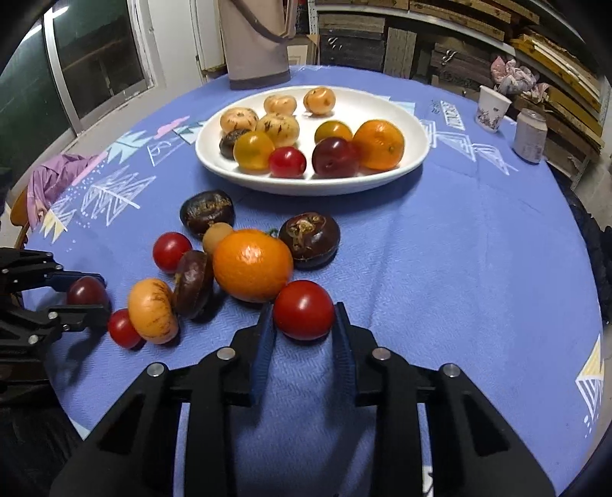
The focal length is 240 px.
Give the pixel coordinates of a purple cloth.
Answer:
[54,180]

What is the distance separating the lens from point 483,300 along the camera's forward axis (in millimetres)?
130

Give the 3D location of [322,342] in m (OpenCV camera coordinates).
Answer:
(0.011, 0.052, 0.127)

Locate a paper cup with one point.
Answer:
(493,108)

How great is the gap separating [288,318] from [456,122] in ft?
1.463

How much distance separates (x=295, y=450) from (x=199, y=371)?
0.243 ft

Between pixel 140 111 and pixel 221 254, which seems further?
pixel 140 111

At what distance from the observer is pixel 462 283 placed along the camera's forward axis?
0.140 metres

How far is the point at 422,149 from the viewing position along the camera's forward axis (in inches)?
7.42

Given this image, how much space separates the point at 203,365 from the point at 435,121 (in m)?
0.434

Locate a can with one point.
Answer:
[530, 132]

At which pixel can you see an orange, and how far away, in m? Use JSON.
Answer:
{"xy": [253, 264], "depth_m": 0.115}

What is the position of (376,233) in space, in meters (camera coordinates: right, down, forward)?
(0.056, -0.014, 0.171)

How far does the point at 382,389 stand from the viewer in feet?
0.210

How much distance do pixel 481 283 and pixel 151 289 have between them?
0.732ft

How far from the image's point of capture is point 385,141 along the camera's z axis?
0.560 ft

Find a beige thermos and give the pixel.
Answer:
[256,42]

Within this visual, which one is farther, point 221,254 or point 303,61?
point 303,61

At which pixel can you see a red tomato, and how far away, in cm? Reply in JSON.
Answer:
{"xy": [304, 310], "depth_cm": 10.6}

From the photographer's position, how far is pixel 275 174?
188 millimetres

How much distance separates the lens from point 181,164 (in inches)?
9.96

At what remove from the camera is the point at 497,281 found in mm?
137

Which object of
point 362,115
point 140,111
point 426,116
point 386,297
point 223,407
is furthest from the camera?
point 140,111
